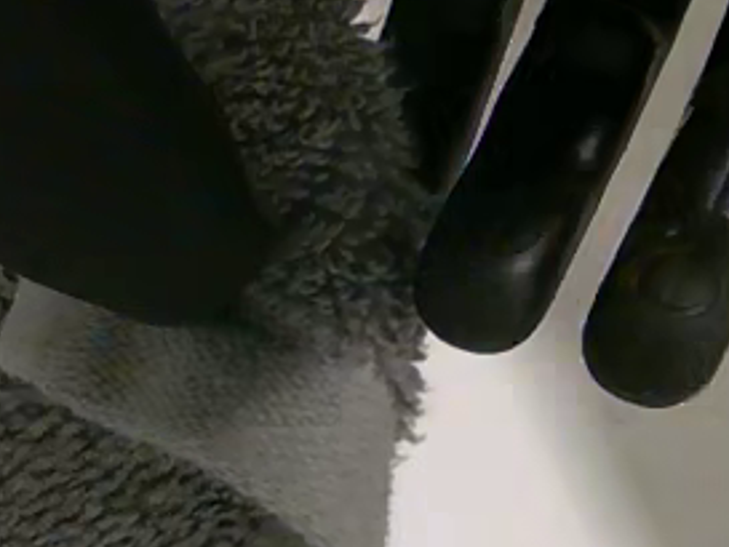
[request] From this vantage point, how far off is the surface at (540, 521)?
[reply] 42.9 cm
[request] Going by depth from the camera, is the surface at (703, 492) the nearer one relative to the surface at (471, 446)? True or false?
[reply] false
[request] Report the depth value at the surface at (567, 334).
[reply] 50.6 cm
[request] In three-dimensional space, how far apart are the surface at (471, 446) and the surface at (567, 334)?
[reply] 11.4 cm
